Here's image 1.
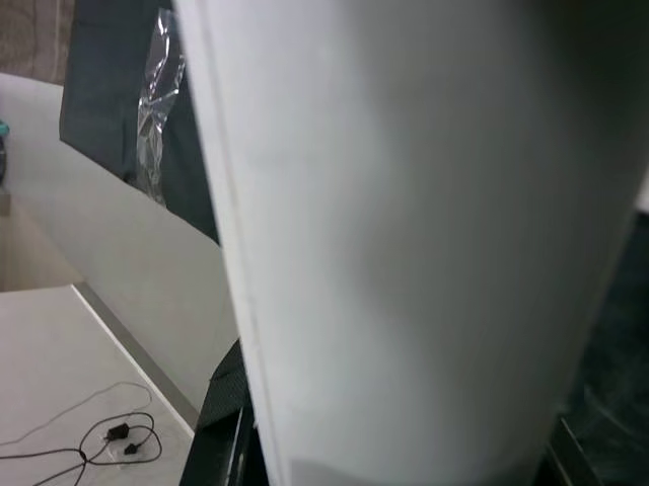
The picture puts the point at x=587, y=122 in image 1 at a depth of 0.046 meters.
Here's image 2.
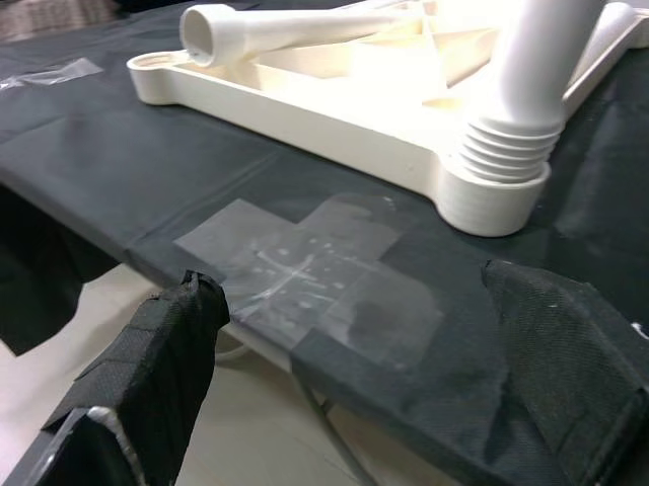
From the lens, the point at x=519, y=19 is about 0.195 meters away.
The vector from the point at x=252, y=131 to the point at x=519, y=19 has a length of 0.241 meters.
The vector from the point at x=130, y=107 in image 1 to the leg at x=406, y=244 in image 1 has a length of 0.466 meters.
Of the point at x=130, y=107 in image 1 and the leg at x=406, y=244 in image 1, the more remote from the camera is the point at x=130, y=107 in image 1.
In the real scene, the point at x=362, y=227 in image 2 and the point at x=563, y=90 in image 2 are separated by 0.133 meters, point to point.
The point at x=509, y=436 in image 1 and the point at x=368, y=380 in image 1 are 0.025 meters apart.
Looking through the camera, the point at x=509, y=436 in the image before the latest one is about 0.062 meters away.
